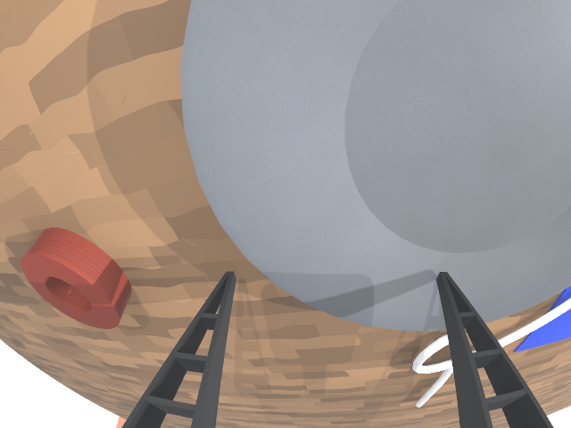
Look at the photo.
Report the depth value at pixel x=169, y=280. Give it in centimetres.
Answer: ~14.6 cm
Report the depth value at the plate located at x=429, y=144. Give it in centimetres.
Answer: ~8.2 cm
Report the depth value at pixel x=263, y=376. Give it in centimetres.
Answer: ~22.2 cm
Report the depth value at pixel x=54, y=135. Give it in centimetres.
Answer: ~9.6 cm
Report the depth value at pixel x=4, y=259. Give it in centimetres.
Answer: ~16.3 cm
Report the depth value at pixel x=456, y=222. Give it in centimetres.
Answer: ~10.0 cm
